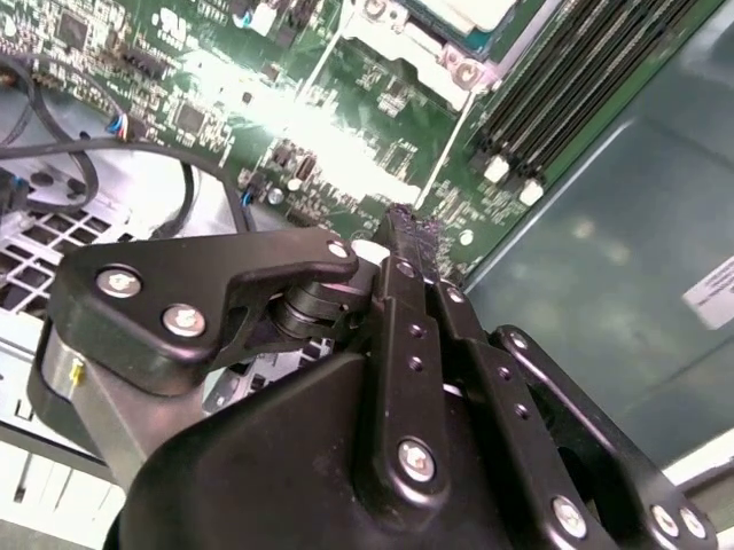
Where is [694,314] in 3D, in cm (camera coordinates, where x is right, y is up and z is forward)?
(9.1, -1.2, 12.5)

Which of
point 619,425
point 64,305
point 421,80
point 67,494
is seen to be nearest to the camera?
point 64,305

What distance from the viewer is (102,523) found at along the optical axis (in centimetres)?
48.9

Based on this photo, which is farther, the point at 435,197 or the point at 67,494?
the point at 67,494

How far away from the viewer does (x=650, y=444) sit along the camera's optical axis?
110 mm

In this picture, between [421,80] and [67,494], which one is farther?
[67,494]

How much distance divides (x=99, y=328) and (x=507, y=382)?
7.4cm

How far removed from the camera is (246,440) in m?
0.061

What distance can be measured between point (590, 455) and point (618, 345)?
5.8 centimetres

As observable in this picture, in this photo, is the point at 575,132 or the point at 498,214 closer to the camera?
the point at 575,132

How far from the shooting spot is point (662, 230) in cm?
15.0

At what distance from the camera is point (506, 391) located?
0.088 metres

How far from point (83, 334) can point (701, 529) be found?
0.110m

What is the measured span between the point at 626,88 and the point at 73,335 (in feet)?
0.720

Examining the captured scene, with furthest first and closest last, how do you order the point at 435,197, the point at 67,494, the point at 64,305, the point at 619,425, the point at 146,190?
the point at 67,494
the point at 146,190
the point at 435,197
the point at 619,425
the point at 64,305

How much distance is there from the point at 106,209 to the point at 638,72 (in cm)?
27.7

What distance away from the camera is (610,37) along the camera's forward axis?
18.3 cm

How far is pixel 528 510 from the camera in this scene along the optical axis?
2.55 inches

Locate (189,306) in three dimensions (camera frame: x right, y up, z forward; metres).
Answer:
(-0.029, -0.006, 0.074)

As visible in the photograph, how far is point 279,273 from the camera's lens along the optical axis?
0.097m

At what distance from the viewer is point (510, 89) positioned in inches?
7.74

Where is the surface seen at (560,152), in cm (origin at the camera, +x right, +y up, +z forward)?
(9.0, 5.5, 20.9)

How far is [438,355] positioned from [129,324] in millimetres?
55
